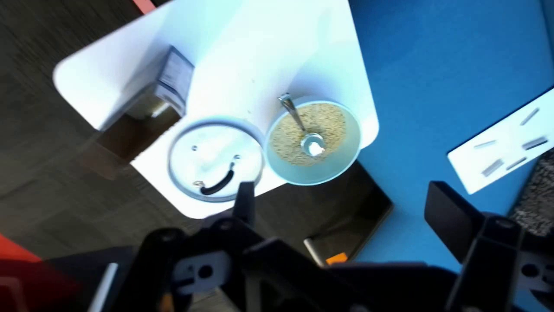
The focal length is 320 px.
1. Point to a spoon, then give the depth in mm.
(293, 113), 444 mm
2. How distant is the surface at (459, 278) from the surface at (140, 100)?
Around 341 mm.
